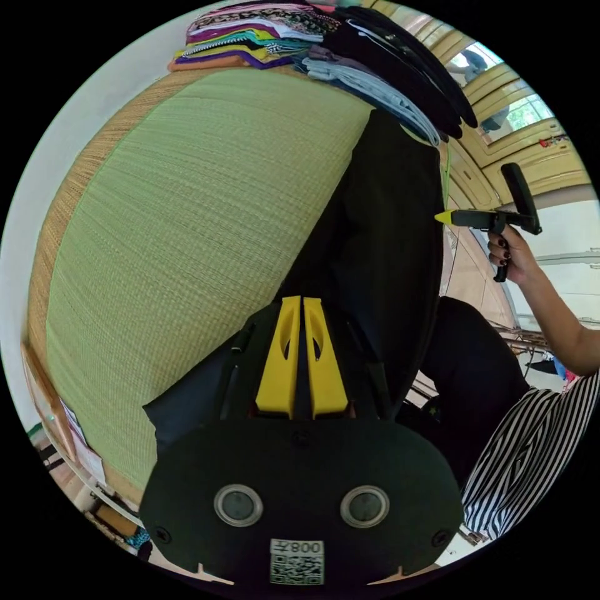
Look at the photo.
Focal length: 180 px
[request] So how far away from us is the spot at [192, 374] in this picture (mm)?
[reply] 179mm
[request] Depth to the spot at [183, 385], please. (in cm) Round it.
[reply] 17cm
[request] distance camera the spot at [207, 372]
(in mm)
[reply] 175mm
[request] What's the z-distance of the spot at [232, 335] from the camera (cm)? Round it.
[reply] 18cm
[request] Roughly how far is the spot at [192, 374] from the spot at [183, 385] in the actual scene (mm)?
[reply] 21mm
